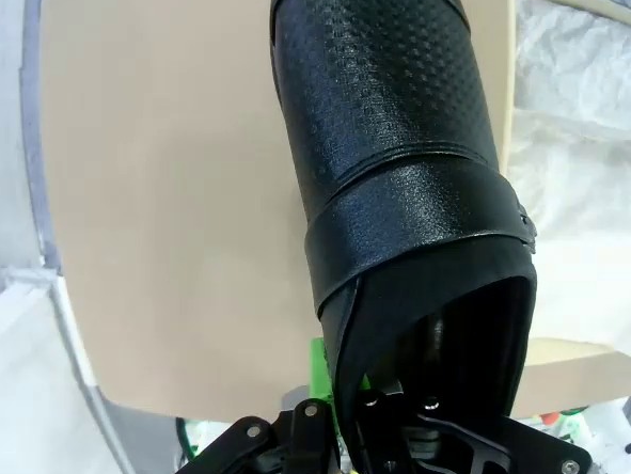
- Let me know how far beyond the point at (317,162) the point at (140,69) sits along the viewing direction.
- Roughly 23.2 centimetres.
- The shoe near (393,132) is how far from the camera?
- Roughly 9.6 centimetres.
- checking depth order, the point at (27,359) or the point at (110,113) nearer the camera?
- The point at (110,113).
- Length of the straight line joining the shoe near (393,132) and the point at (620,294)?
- Roughly 42.8 centimetres.
